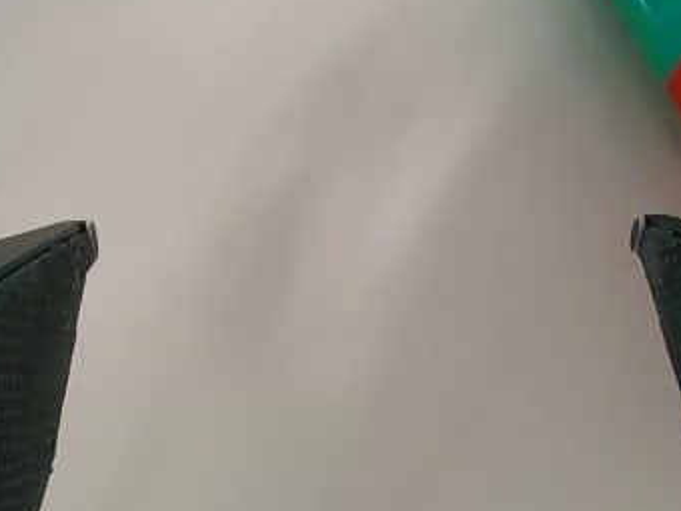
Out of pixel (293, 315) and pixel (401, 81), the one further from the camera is pixel (401, 81).
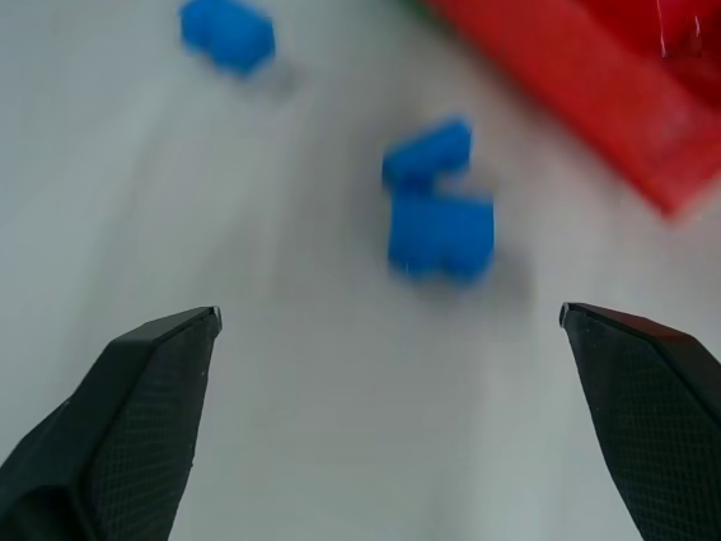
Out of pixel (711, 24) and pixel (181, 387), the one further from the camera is pixel (711, 24).
